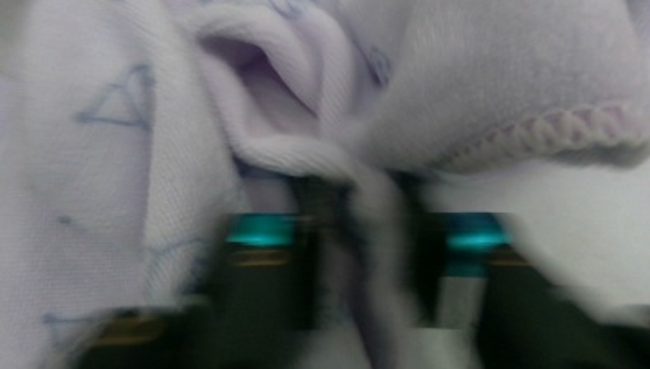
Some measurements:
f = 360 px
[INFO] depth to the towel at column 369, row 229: 109 millimeters
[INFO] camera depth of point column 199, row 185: 113 millimeters
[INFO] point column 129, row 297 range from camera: 113 millimeters
